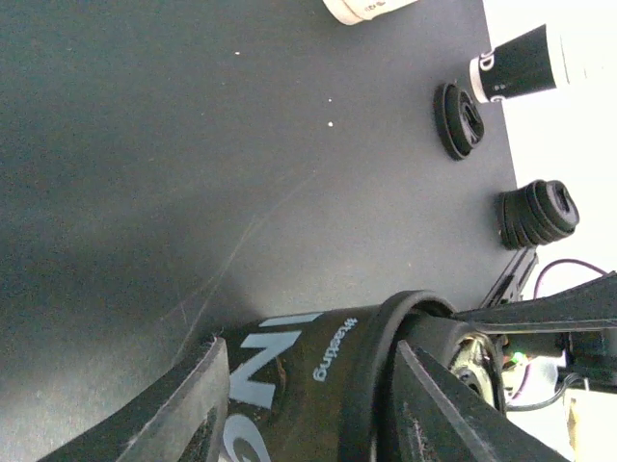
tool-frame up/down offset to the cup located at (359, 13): 9.8 centimeters up
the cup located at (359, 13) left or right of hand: right
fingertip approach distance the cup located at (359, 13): 24.0 centimeters
